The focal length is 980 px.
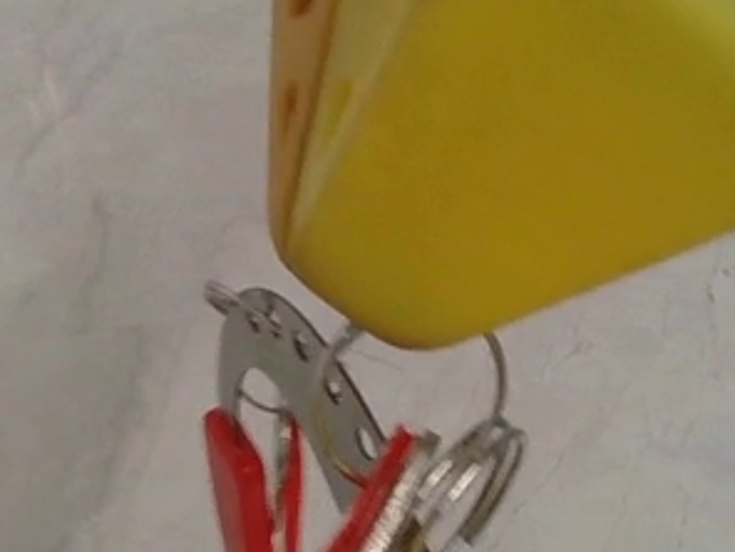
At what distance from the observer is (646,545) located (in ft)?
1.061

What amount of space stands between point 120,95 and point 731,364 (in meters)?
0.341

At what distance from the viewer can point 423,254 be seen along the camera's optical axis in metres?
0.073

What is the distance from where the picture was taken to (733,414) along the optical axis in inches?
14.47

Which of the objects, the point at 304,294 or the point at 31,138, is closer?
the point at 304,294

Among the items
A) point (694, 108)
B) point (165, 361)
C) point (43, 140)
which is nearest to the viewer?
point (694, 108)

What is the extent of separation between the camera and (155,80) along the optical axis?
54.7 centimetres

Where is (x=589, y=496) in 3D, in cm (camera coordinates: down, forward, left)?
(7.5, 33.8, -7.5)

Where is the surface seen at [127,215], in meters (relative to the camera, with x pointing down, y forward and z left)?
(-0.029, 0.453, 0.113)

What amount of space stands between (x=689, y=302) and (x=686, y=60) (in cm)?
37.0

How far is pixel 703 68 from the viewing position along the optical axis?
6.0 centimetres

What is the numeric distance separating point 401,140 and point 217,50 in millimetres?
528

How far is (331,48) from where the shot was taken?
0.074 m

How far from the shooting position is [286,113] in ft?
0.275

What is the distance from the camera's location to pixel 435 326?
3.05 inches

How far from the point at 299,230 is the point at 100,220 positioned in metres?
0.394

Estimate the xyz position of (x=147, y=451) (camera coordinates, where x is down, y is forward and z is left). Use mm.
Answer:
(64, 348, 80)

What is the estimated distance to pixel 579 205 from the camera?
0.068 metres

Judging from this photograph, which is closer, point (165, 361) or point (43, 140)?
point (165, 361)

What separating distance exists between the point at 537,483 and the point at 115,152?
0.275m

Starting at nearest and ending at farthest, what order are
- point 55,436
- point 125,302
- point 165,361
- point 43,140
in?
point 55,436 → point 165,361 → point 125,302 → point 43,140

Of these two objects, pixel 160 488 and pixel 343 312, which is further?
pixel 160 488
